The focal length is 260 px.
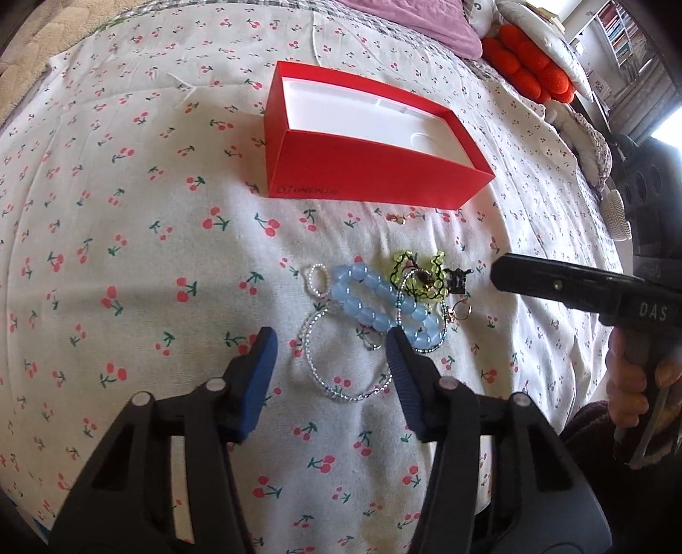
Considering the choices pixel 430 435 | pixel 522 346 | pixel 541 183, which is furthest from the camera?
pixel 541 183

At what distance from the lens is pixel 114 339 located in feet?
0.332

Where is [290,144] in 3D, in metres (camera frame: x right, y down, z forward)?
(-0.021, -0.065, 0.126)

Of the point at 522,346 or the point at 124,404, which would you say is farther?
the point at 522,346

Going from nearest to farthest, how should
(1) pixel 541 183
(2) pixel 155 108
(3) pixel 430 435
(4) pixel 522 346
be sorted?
(3) pixel 430 435
(2) pixel 155 108
(4) pixel 522 346
(1) pixel 541 183

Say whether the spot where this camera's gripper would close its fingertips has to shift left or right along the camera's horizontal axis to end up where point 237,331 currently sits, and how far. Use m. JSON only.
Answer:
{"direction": "left", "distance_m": 0.048}

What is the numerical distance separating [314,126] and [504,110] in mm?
505

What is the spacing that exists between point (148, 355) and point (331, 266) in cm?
12.1

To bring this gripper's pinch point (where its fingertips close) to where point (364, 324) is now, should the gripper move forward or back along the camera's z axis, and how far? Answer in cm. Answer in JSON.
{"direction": "forward", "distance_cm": 2.8}

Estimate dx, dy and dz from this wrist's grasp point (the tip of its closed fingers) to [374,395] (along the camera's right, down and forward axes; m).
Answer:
(0.027, 0.041, 0.011)

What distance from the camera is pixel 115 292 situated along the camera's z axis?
108mm

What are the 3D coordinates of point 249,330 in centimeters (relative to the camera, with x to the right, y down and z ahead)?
(-4.2, 3.2, 13.0)

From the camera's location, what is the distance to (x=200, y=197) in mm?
142

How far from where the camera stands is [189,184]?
14.2 centimetres

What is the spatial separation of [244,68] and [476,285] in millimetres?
302

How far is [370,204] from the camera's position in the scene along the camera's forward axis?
0.192 metres

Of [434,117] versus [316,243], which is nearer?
[316,243]

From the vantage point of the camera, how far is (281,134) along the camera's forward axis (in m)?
0.125

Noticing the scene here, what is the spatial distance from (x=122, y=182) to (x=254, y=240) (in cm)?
10.5

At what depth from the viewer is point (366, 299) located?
0.543 ft

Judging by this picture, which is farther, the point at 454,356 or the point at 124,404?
the point at 454,356

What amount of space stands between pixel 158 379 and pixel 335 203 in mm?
157

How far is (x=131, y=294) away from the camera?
0.367 feet

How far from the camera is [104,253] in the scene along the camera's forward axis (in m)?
0.112

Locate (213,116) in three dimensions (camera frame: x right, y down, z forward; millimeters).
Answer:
(-89, -117, 163)

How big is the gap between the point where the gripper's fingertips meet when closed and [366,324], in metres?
0.037

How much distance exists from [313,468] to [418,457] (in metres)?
0.072
